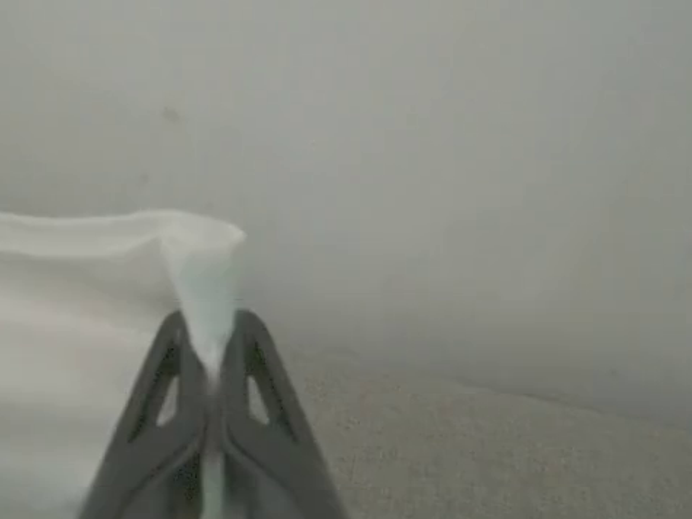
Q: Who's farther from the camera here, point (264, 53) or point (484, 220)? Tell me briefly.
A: Point (484, 220) is the farther one.
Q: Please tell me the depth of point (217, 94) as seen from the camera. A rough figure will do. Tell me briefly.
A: It's roughly 0.34 m from the lens.
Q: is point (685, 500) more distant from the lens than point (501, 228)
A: no
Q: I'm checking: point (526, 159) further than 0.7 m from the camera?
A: no
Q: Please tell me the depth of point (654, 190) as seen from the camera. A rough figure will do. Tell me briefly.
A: Somewhere near 0.36 m.
